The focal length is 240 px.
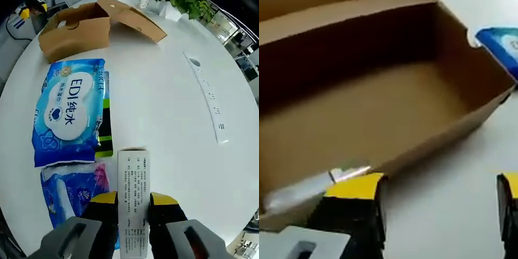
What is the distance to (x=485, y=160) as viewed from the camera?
11.04 inches

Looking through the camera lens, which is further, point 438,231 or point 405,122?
point 405,122

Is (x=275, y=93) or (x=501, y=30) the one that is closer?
(x=275, y=93)

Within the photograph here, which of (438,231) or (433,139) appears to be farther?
(438,231)

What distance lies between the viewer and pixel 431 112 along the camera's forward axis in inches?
11.82

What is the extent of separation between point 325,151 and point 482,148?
189mm

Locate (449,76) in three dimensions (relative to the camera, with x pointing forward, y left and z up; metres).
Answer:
(0.318, -0.084, 0.072)

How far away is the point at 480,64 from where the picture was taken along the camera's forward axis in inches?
10.17

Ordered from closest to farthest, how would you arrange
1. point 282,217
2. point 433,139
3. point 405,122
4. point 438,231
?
point 282,217 < point 433,139 < point 438,231 < point 405,122

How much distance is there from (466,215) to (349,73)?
0.739ft

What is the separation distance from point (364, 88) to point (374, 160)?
96mm

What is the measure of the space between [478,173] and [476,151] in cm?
2.9

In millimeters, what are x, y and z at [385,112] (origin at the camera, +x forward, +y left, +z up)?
(293, 3, 21)

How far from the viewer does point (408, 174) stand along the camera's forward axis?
0.266 meters

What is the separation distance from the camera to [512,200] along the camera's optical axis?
8.6 centimetres

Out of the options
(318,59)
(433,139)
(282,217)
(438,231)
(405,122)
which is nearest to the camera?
(282,217)

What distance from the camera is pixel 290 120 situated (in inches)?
10.68

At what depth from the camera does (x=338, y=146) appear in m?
0.266

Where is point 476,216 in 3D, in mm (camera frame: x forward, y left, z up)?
(249, -92, -103)

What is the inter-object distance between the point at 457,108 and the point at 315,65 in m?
0.188

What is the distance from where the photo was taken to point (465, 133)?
0.282 metres

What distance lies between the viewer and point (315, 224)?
80 millimetres

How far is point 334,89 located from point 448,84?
6.05 inches
